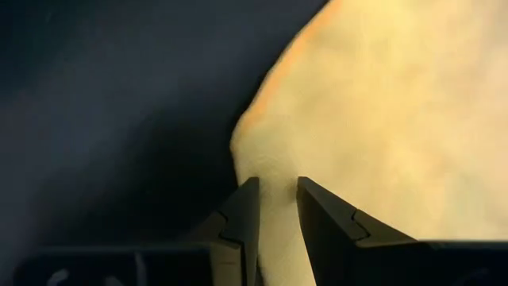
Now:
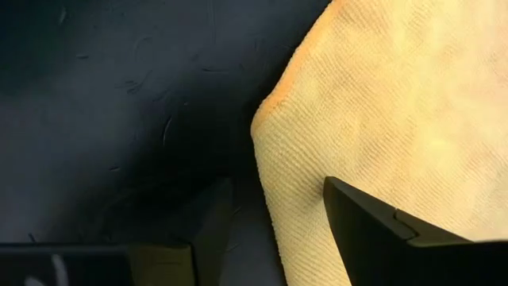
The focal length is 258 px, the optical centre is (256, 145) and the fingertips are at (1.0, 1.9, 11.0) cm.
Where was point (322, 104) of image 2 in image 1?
[298, 117]
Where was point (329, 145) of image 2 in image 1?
[303, 151]
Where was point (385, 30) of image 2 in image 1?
[354, 52]
